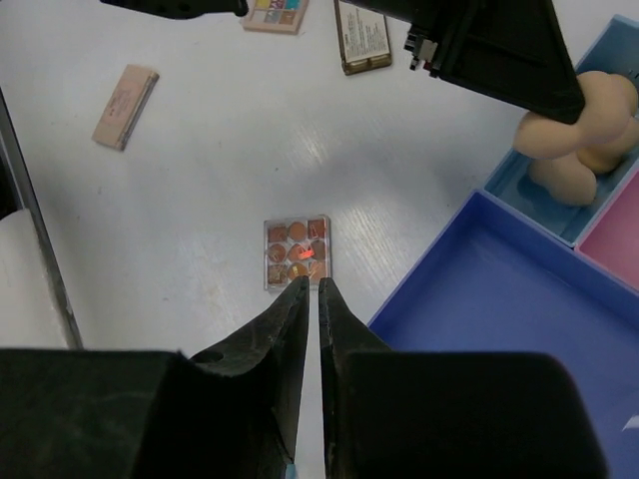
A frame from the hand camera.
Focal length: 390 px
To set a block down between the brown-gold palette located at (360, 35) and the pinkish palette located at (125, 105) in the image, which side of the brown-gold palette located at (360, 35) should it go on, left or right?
left
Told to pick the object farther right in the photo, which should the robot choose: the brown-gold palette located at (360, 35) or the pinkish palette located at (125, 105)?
the brown-gold palette
